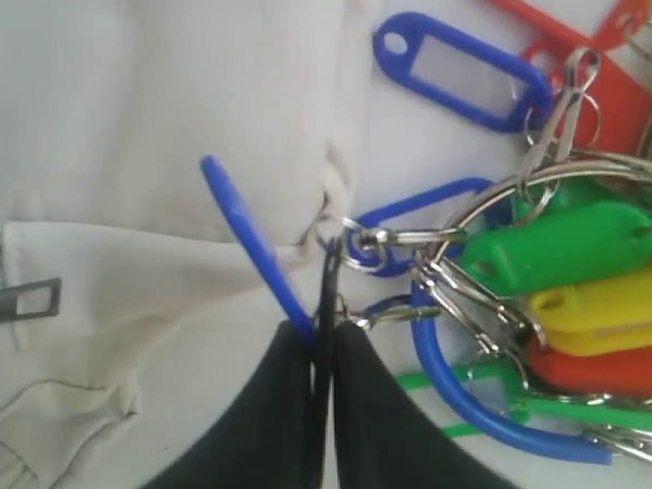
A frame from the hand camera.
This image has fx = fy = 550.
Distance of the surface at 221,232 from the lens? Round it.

0.15 m.

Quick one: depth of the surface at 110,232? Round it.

0.15 m.

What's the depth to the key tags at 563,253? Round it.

0.14 m.

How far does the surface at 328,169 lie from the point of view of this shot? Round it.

0.15 m.

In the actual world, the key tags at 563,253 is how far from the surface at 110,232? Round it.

0.12 m.

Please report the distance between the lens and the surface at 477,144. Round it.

0.15 m.

